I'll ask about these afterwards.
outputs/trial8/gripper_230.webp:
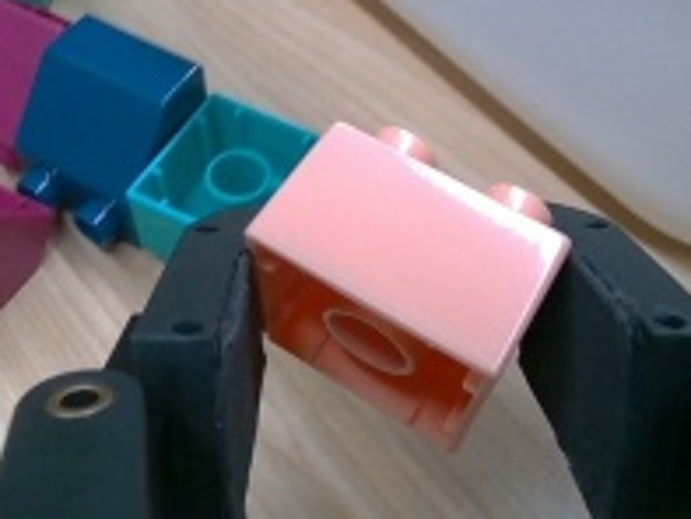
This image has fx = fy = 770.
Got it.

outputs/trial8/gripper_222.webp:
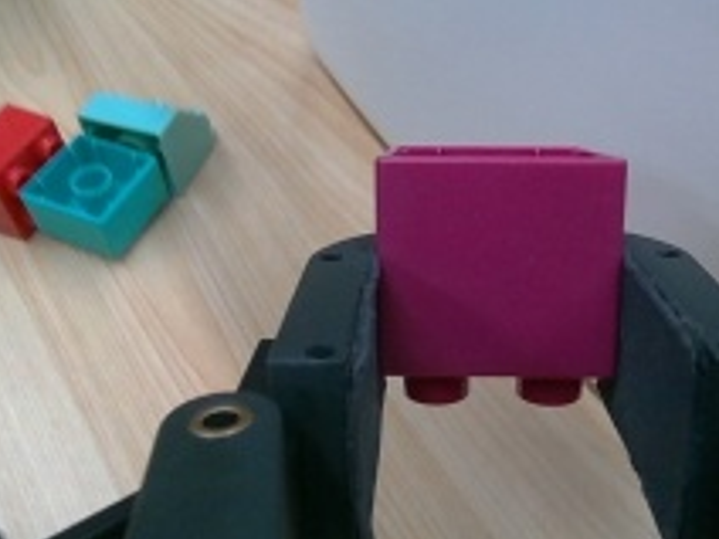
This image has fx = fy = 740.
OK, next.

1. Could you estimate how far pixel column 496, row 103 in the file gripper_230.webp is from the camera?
roughly 7.6 inches
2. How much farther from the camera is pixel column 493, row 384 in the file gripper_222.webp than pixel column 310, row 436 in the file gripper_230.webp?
3.2 inches
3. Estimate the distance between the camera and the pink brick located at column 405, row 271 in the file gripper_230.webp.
roughly 3.3 inches
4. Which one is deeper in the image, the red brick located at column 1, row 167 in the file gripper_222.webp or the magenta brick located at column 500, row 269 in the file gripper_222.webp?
the red brick
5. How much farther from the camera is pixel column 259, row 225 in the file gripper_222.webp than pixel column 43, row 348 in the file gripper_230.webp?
4.5 inches
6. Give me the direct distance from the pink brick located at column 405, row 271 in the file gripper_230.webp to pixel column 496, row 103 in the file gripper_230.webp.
roughly 4.8 inches
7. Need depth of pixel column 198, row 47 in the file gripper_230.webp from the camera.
roughly 7.9 inches
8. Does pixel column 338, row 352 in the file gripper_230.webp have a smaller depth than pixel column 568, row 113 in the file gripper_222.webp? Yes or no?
yes
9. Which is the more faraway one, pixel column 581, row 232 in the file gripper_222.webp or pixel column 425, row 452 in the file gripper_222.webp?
pixel column 425, row 452 in the file gripper_222.webp
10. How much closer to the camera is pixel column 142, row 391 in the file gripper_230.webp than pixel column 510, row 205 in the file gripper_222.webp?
0.9 inches
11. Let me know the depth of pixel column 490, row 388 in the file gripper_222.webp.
roughly 8.8 inches
